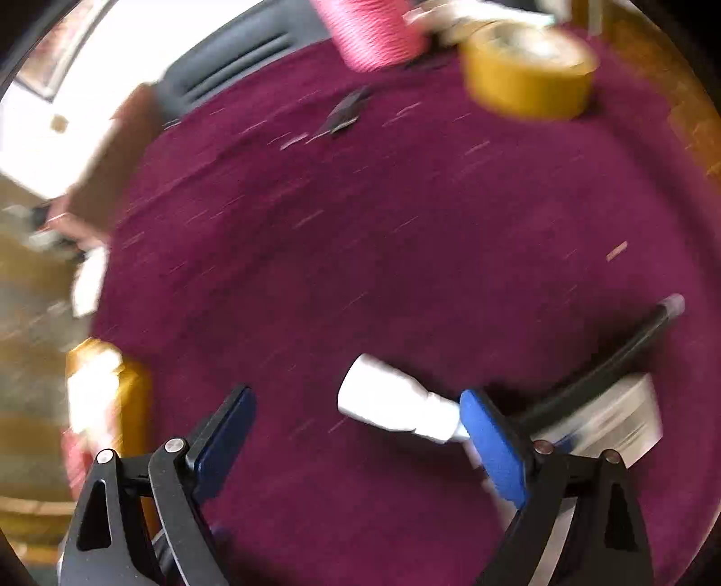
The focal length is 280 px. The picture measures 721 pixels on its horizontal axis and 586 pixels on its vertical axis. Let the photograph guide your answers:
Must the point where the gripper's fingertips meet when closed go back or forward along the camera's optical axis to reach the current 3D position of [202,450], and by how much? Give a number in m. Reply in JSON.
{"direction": "back", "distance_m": 0.063}

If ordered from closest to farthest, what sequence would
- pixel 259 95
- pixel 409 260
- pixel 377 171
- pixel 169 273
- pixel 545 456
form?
pixel 545 456
pixel 409 260
pixel 377 171
pixel 169 273
pixel 259 95

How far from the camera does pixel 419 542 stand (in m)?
0.108

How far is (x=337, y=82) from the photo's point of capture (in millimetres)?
217

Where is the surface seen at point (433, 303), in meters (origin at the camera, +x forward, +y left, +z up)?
(0.139, -0.040, 0.004)

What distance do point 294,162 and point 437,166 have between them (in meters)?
0.118

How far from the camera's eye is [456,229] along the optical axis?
143mm

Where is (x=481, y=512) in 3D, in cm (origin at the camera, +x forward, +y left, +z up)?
(10.3, -6.4, -10.2)

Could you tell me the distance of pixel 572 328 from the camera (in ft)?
0.357

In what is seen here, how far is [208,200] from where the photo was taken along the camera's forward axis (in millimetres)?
239

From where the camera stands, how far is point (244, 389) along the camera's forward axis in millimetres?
102

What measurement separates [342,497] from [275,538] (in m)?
0.069

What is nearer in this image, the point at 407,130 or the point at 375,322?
the point at 375,322

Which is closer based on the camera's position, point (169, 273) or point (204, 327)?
point (204, 327)

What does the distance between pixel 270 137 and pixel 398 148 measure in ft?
0.466

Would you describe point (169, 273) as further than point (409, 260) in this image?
Yes

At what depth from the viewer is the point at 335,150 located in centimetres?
19.0

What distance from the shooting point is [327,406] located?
146mm

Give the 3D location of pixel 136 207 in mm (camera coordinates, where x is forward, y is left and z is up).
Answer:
(341, 381, 180)

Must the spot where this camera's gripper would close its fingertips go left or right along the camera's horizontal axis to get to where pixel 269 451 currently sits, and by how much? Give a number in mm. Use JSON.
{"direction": "left", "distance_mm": 56}

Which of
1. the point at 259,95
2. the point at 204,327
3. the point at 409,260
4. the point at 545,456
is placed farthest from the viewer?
the point at 259,95

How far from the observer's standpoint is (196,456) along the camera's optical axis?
6.3 cm

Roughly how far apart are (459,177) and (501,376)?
0.118 m

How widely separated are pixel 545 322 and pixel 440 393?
65mm

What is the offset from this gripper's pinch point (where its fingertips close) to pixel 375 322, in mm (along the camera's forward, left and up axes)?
(19, -9, 30)

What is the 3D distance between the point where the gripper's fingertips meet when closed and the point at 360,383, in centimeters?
0.5

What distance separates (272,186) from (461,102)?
0.560ft
